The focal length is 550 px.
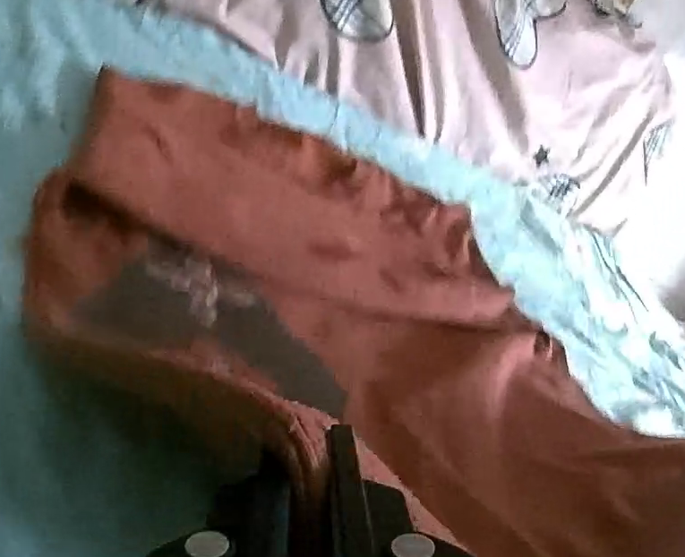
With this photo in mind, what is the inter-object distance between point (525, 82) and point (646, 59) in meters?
0.402

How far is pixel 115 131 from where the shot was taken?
370mm

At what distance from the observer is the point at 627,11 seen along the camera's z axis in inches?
38.90

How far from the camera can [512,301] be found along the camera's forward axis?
22.47 inches

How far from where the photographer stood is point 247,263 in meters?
0.375

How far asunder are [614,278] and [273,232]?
30.37 inches

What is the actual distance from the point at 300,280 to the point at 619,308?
682 millimetres

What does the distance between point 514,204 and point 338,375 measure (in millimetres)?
653

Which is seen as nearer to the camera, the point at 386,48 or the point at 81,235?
the point at 81,235

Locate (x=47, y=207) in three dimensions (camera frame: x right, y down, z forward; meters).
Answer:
(-0.171, -0.043, 0.287)

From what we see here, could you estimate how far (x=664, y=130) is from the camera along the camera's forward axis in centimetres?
109.5

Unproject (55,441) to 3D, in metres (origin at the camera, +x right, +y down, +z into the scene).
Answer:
(-0.115, 0.065, 0.193)

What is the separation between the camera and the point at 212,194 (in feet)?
1.319

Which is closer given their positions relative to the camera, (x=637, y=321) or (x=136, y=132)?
(x=136, y=132)

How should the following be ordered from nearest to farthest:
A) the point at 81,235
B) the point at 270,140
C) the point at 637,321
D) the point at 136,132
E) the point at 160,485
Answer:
1. the point at 160,485
2. the point at 81,235
3. the point at 136,132
4. the point at 270,140
5. the point at 637,321

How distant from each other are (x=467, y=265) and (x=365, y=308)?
0.218m

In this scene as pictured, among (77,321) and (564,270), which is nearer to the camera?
(77,321)

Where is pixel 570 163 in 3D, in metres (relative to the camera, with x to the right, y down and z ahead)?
(0.435, -0.219, 0.973)

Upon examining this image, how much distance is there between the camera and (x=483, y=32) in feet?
2.559

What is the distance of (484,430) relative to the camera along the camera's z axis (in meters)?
0.368

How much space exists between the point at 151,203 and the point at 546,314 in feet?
1.617

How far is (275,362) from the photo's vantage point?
1.036 ft

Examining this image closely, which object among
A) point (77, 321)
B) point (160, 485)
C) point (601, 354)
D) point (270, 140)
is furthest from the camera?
point (601, 354)
